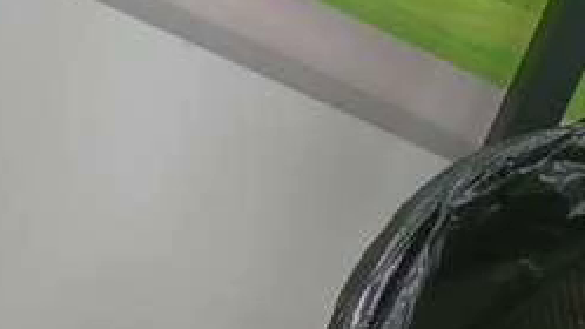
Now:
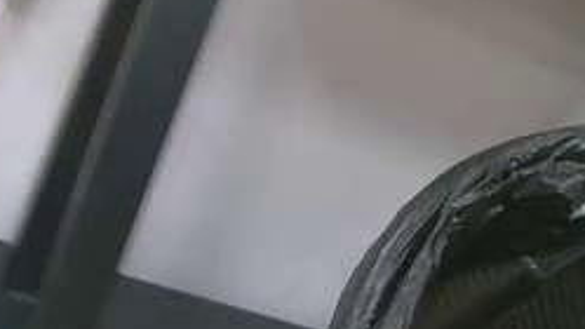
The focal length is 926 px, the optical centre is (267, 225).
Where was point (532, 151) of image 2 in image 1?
moved
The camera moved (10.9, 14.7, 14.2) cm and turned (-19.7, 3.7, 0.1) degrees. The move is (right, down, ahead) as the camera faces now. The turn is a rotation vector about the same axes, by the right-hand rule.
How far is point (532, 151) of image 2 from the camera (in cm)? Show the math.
In image 1: it moved, so can't triangulate
Depth by eye ≈ 23.3 cm
